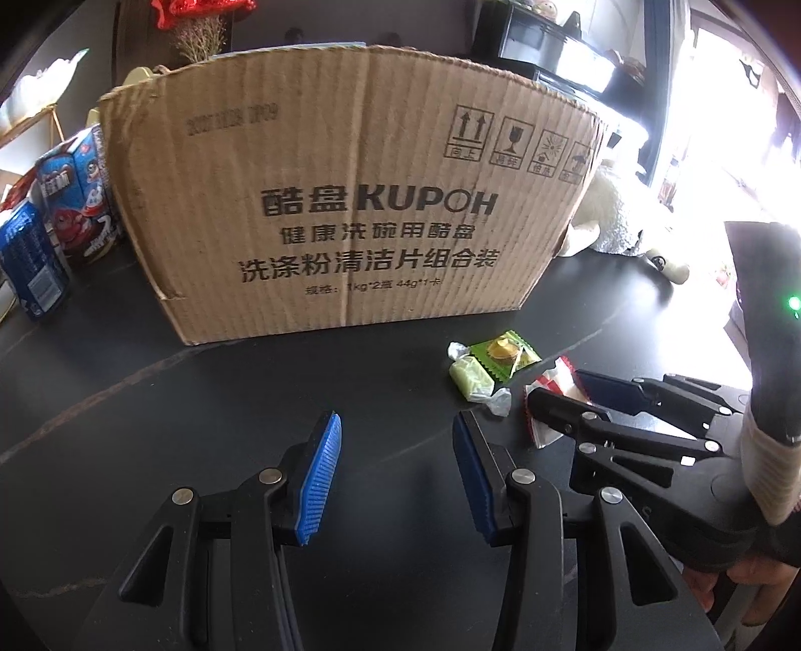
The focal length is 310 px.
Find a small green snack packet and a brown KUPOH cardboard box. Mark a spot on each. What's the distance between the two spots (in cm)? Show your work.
Small green snack packet: at (507, 353), depth: about 17.6 cm
Brown KUPOH cardboard box: at (310, 188), depth: about 10.6 cm
Difference across the image: about 12.0 cm
Depth difference = 17.6 - 10.6 = 7.0 cm
Distance = sqrt(difference across the image^2 + depth difference^2) = sqrt(12.0^2 + 7.0^2) = 13.9 cm
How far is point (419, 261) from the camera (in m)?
0.153
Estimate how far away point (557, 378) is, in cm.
16.9
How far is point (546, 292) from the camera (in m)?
0.243
